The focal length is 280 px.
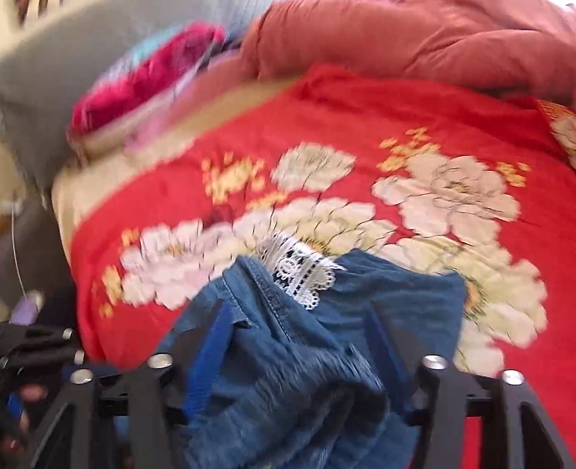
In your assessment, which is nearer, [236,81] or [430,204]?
[430,204]

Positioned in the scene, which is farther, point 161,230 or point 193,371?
point 161,230

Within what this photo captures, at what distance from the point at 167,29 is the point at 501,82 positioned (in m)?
1.194

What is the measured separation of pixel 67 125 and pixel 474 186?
1.174 meters

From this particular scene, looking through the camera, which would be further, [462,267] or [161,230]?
[161,230]

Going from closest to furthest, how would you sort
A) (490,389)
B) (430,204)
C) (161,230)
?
1. (490,389)
2. (430,204)
3. (161,230)

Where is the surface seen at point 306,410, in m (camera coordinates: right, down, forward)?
(0.009, 0.086, 0.120)

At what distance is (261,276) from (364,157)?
0.826 feet

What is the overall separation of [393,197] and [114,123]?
730mm

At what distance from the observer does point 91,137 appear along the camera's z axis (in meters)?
0.596

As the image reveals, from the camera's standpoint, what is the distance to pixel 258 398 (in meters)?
0.125

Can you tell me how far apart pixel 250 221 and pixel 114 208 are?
0.261 m

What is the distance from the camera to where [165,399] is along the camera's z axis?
62mm

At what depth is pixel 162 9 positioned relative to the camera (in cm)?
82.6

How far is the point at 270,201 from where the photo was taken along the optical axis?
34.6cm

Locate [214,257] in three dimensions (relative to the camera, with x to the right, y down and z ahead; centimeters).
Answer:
(-7.7, 2.4, 28.9)

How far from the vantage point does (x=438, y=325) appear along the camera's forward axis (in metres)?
0.160

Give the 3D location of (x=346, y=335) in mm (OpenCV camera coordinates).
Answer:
(39, 68, 181)

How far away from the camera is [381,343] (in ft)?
0.306

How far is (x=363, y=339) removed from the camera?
176 mm

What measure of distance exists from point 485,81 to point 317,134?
324mm

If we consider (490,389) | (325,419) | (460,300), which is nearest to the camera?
(490,389)

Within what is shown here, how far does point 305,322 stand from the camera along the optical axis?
0.175 meters
